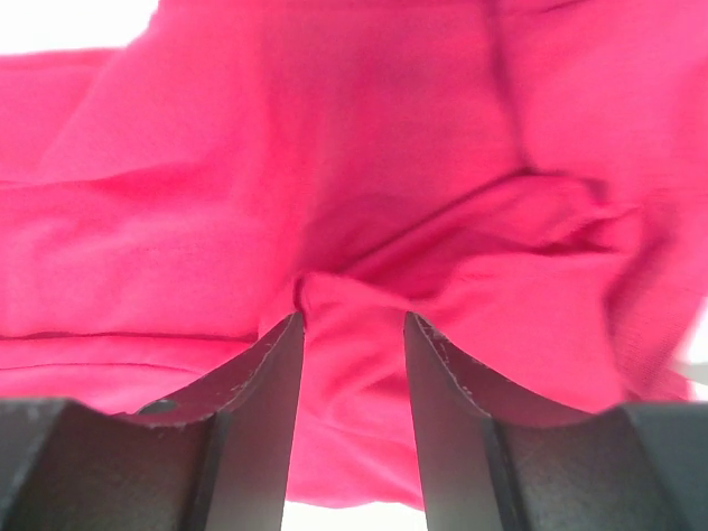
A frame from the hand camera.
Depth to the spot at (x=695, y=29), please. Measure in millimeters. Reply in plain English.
Along the camera's viewing axis, the spot at (x=695, y=29) is 139 mm out.

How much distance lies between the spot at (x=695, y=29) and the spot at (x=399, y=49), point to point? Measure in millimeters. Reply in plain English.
The actual distance between the spot at (x=695, y=29) and the spot at (x=399, y=49) is close to 94 mm.

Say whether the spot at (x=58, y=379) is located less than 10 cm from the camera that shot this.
no

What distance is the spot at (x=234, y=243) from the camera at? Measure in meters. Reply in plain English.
The distance between the lens and the spot at (x=234, y=243) is 0.202 m.

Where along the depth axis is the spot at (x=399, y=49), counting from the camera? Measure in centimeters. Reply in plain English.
Looking through the camera, the spot at (x=399, y=49) is about 15.5 cm away.

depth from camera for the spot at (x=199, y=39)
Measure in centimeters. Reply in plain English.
The spot at (x=199, y=39) appears at a camera distance of 15.9 cm.

